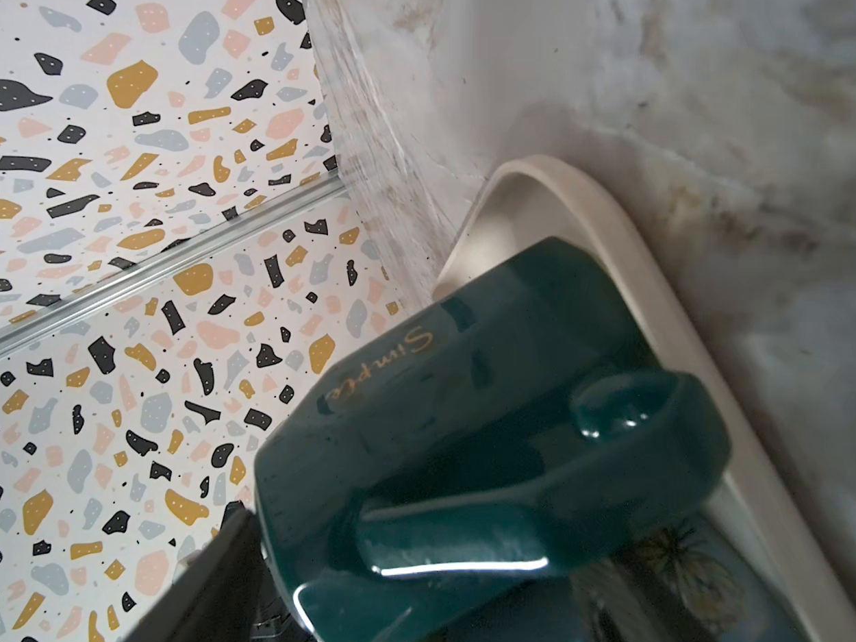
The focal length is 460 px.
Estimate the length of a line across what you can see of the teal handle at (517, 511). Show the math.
True size ≈ 7.1 cm
Endpoints: (392, 578), (714, 408)
Size in pixels = √((714 − 392)² + (578 − 408)²) = 364 px
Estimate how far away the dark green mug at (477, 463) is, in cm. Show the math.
True size ≈ 6.9 cm
Endpoints: (399, 324), (540, 575)
Size in pixels = √((540 − 399)² + (575 − 324)²) = 288 px
Distance from the camera = focal length × true size ÷ size in pixels = 460 × 6.9 ÷ 288 = 11.0 cm
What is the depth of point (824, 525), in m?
0.10
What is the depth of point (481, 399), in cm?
10.9
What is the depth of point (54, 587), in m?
0.73
